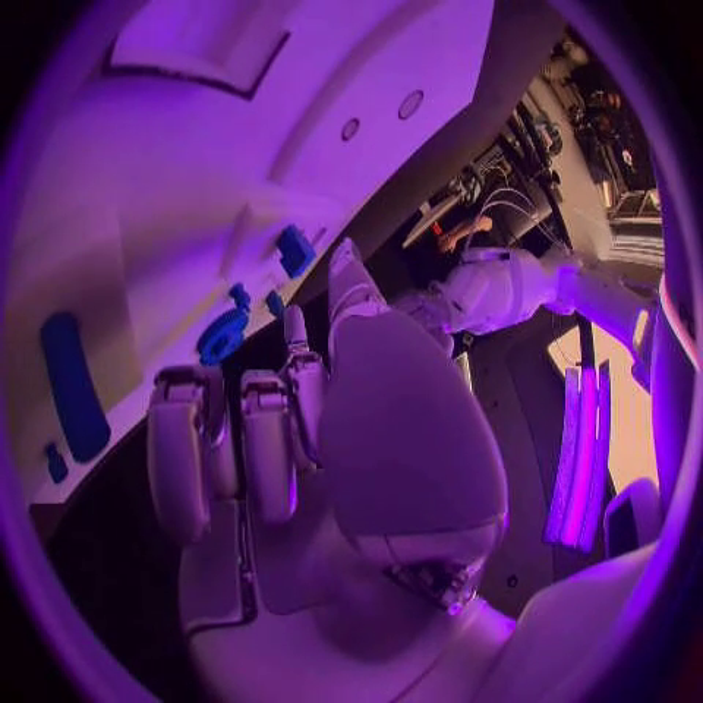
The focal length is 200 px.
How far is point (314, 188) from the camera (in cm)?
11.3
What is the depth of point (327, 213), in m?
0.159
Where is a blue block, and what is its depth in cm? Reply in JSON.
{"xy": [296, 252], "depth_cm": 12.8}
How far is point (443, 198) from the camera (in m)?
1.234
